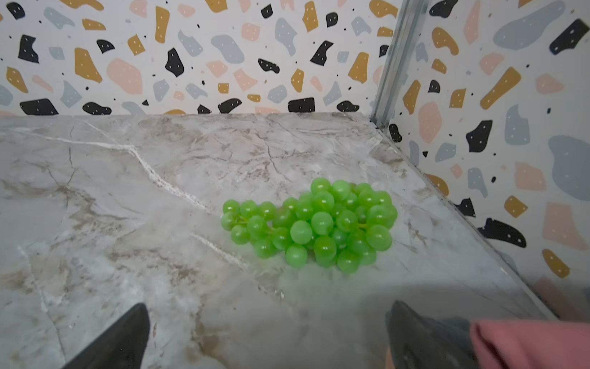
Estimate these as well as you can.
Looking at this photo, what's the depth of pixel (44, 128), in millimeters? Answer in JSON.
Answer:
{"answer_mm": 353}
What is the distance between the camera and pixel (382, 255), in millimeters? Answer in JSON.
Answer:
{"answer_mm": 245}
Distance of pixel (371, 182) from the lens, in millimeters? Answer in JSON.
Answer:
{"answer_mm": 331}
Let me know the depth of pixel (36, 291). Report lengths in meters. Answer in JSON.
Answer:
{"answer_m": 0.176}
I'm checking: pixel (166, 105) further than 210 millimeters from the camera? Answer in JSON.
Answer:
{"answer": true}
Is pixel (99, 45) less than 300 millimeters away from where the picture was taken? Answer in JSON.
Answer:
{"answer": false}
